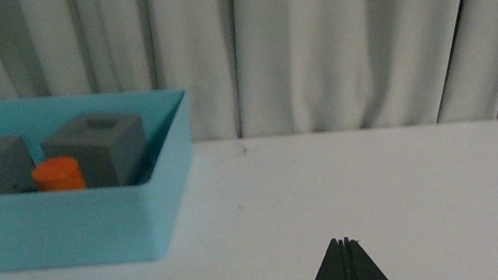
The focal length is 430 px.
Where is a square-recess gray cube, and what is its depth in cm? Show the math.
Pixel: (107, 143)
Endpoints: (44, 150), (145, 150)
Size in pixels = 145 - 44 = 101 px
Physical size ≈ 12.4 cm
Distance = focal length · physical size / size in pixels = 430 · 12.4 / 101 = 52.8 cm
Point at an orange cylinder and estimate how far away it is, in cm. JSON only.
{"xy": [58, 174], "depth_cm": 46.0}
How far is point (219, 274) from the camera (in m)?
0.450
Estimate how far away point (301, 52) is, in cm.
62.2
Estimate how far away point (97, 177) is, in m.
0.527
